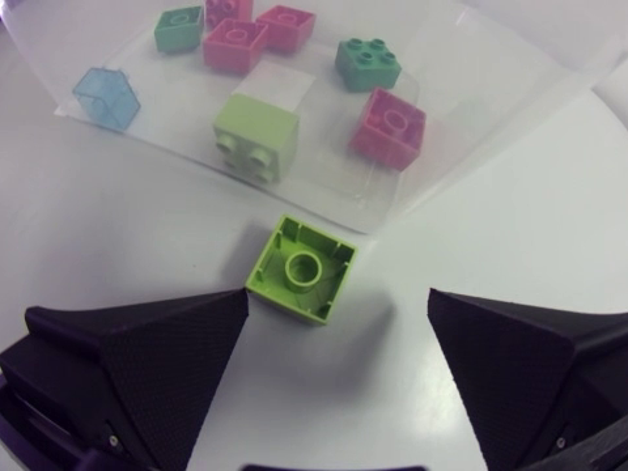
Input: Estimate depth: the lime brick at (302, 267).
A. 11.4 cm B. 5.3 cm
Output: A.
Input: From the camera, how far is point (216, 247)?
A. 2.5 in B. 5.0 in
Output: B.
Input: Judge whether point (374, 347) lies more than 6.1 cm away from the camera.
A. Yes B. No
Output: A.
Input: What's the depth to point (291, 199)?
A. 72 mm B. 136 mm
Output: B.
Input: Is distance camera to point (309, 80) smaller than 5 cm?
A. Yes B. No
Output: B.
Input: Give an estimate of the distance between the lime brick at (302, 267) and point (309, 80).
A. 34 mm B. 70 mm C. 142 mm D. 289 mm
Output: B.
